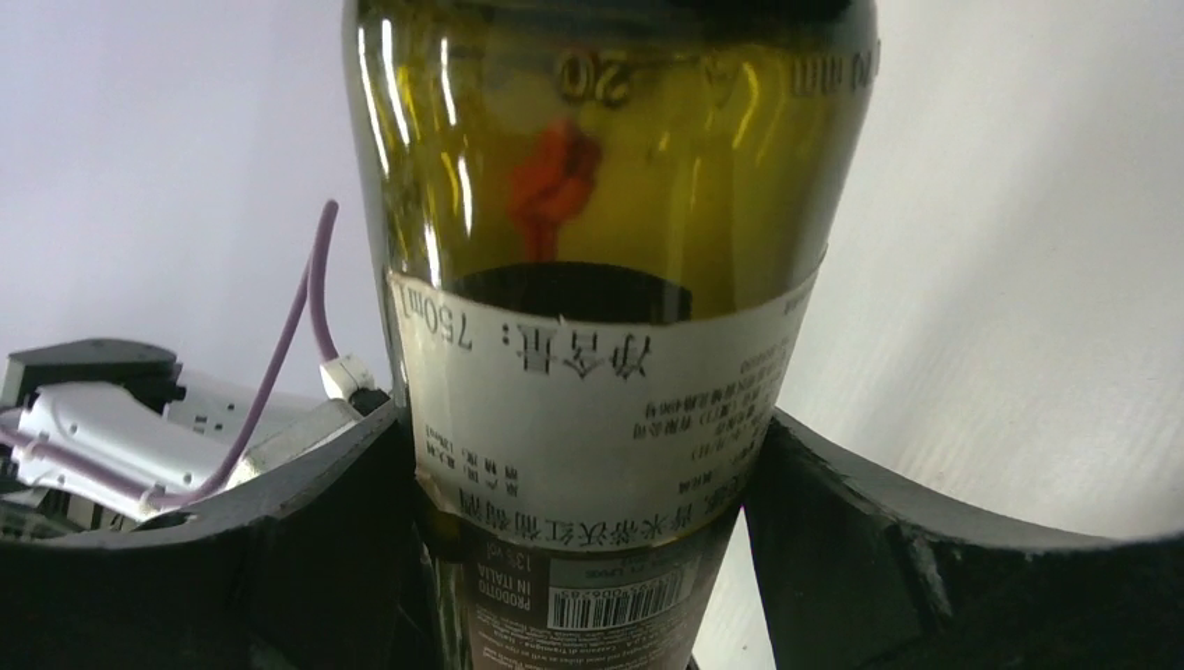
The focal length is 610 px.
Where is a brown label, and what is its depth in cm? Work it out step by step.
Location: (602, 610)
Endpoints: (468, 606), (709, 589)
Span in pixels = √((709 - 468)² + (606 - 589)²) = 242 px
Actual span ≈ 4.5 cm
Distance from the camera = focal length · actual span / span in pixels = 610 · 4.5 / 242 = 11.3 cm
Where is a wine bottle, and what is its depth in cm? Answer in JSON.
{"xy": [606, 140], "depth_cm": 6.5}
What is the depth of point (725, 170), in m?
0.068
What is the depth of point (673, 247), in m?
0.071
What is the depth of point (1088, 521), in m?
0.173
